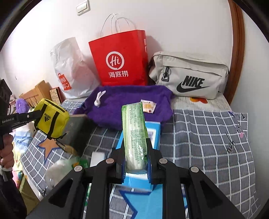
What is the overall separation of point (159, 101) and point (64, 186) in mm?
368

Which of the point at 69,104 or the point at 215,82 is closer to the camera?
the point at 215,82

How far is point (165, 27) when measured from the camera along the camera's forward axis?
13.25 inches

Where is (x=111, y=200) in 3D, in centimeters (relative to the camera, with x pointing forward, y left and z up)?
(16.9, 5.8, -19.5)

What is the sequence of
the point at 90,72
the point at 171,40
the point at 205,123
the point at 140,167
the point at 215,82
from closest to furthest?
the point at 140,167
the point at 205,123
the point at 215,82
the point at 171,40
the point at 90,72

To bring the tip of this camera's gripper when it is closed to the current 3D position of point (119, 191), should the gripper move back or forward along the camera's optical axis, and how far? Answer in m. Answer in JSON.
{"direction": "forward", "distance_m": 0.058}

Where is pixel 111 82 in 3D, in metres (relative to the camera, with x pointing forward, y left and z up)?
(0.478, 0.121, 0.154)

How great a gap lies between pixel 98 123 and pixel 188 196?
319 mm

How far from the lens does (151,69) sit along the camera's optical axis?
0.43 meters

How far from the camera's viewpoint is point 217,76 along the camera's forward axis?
12.22 inches

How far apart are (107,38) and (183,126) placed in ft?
1.42

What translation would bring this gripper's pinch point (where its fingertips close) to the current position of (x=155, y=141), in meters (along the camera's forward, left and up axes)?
(0.084, -0.039, -0.021)

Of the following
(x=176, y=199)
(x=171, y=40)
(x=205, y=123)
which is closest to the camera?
(x=176, y=199)

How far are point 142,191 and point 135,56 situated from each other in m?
0.44

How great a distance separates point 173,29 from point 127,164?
1.746 feet

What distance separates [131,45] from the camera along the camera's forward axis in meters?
0.33

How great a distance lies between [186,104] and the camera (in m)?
0.37

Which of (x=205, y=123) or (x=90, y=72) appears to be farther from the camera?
(x=90, y=72)

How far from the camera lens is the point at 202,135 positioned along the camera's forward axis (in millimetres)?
264

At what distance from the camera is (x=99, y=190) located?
49 millimetres

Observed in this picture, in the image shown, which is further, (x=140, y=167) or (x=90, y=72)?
(x=90, y=72)

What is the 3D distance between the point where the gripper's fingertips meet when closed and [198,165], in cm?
18.5

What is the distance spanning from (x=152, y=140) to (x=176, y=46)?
448 mm

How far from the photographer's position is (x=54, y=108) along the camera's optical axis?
183mm

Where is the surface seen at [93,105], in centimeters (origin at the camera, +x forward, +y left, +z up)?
(42.9, 19.2, 4.0)

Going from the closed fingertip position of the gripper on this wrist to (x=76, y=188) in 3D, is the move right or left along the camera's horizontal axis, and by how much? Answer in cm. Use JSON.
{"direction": "left", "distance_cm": 3.8}

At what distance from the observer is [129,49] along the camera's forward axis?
0.34 meters
